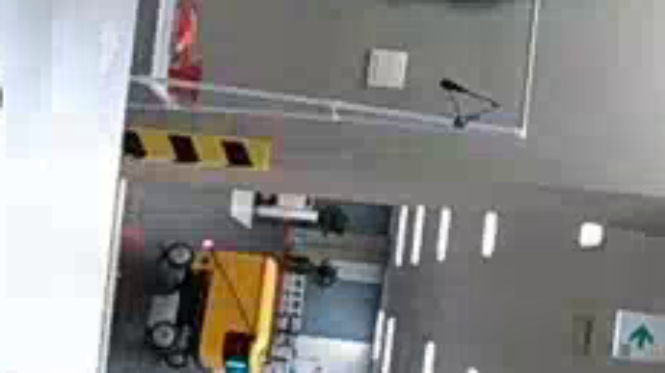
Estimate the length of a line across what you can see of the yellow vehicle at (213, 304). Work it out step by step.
Physical size ~ 73.1 cm
Edges: (205, 367), (220, 252)
Apparent size = sqrt((220 - 205)**2 + (367 - 252)**2) = 116 px
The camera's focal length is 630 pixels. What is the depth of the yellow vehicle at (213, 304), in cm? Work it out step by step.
Distance = focal length * physical size / apparent size = 630 * 73.1 / 116 = 397.0 cm
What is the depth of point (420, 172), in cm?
207.3
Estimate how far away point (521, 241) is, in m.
5.301
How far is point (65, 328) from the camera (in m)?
0.539
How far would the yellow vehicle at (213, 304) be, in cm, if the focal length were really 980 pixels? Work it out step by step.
Distance = focal length * physical size / apparent size = 980 * 73.1 / 116 = 617.6 cm
